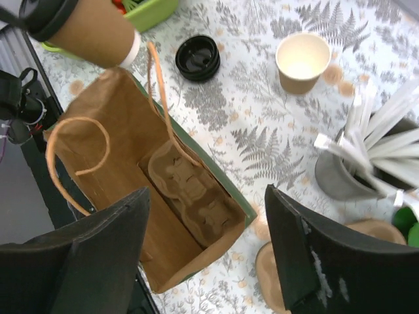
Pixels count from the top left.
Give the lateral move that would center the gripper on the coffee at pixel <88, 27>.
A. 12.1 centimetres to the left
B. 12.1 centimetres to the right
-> A
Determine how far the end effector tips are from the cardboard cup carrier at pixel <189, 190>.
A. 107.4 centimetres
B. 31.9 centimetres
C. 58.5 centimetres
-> B
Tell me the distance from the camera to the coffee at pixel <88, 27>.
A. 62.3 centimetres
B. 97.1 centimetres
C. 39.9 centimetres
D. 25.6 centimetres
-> D
